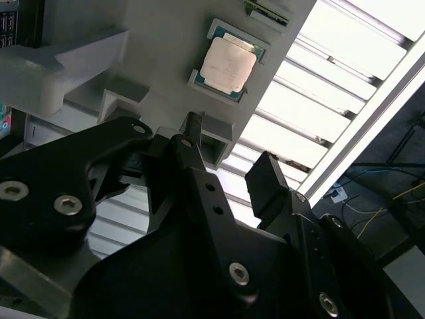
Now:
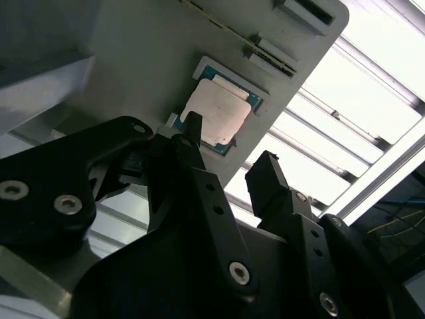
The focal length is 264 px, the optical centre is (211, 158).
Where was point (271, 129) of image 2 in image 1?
[275, 78]
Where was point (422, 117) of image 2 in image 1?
[406, 52]
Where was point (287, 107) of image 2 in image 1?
[287, 56]
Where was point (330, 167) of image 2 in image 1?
[331, 108]
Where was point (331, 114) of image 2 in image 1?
[327, 59]
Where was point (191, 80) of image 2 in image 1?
[206, 39]
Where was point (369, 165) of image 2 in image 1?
[365, 102]
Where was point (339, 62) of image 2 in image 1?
[329, 11]
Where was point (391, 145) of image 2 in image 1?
[383, 81]
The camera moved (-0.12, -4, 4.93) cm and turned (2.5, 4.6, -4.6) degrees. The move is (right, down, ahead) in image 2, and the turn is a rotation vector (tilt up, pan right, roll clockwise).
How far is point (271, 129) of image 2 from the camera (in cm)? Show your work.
In image 1: (275, 78)
Lens distortion: small
With the camera's turn undone = (275, 78) rotated by (-2.5, -4.6, 4.6) degrees = (258, 96)
Parallax in y = 96 - 129 = -33 px
Pixels from centre = 96 - 158 = -62 px
Depth = (focal length * move down - pixels from centre * move ahead) / parallax = (264 * (-4) - (-62) * 4.93) / (-33) = (-1056 - (-305.66)) / (-33) = -750.34 / (-33) = 22.7 cm
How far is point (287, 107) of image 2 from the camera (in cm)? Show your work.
In image 1: (287, 56)
Lens distortion: small
With the camera's turn undone = (287, 56) rotated by (-2.5, -4.6, 4.6) degrees = (271, 76)
Parallax in y = 76 - 107 = -31 px
Pixels from centre = 76 - 158 = -82 px
Depth = (focal length * move down - pixels from centre * move ahead) / parallax = (264 * (-4) - (-82) * 4.93) / (-31) = (-1056 - (-404.26)) / (-31) = -651.74 / (-31) = 21.0 cm
